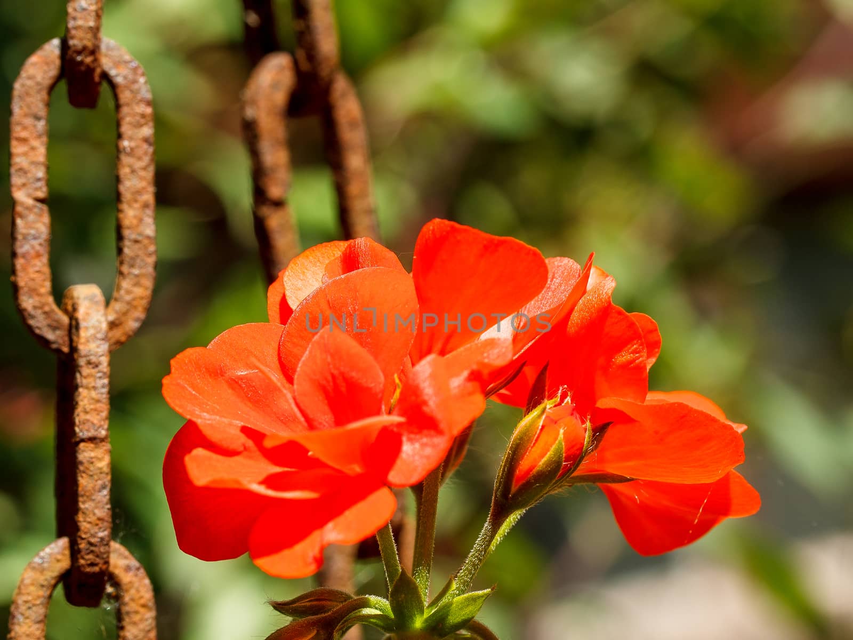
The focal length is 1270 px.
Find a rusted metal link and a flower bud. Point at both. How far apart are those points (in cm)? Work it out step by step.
Rusted metal link: pixel (83, 446), depth ≈ 14.7 cm
Flower bud: pixel (539, 456), depth ≈ 14.2 cm
Offset across the image ≈ 5.2 cm
Depth offset = 14.7 − 14.2 = 0.5 cm
Distance = √(offset across the image² + depth offset²) = √(5.2² + 0.5²) = 5.2 cm
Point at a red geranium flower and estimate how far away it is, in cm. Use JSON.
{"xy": [340, 394], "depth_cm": 13.4}
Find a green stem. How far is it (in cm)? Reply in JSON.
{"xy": [426, 530], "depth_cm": 14.5}
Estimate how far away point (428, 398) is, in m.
0.13
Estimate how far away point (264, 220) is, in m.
0.18
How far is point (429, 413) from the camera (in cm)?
12.9
